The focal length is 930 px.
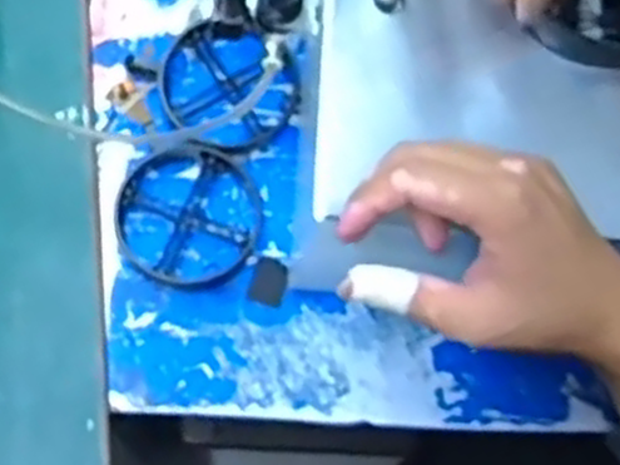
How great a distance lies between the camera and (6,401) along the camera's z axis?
1.905 ft

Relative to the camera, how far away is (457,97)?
525mm

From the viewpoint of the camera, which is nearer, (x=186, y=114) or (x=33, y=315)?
(x=33, y=315)

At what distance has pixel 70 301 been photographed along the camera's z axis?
23.75 inches

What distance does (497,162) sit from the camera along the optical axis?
451mm

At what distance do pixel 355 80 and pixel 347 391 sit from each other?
0.704ft

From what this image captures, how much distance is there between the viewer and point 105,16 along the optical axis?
68.7 centimetres

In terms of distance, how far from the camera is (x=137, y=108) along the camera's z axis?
665mm

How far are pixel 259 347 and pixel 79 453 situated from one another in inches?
5.38

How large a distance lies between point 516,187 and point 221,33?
8.71 inches

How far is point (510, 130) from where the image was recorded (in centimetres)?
52.4

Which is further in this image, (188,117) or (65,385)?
(188,117)

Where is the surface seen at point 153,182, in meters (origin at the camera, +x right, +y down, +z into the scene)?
(-0.113, -0.036, 0.654)

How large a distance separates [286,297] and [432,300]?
0.209 m

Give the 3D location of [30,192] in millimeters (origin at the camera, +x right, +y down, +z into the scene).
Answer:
(-194, -28, 623)

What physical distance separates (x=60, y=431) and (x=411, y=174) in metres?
0.290

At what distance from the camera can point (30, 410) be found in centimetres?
58.0

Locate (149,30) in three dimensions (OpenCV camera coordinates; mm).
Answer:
(-122, -153, 690)

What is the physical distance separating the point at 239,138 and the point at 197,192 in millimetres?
53

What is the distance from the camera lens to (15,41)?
0.657m
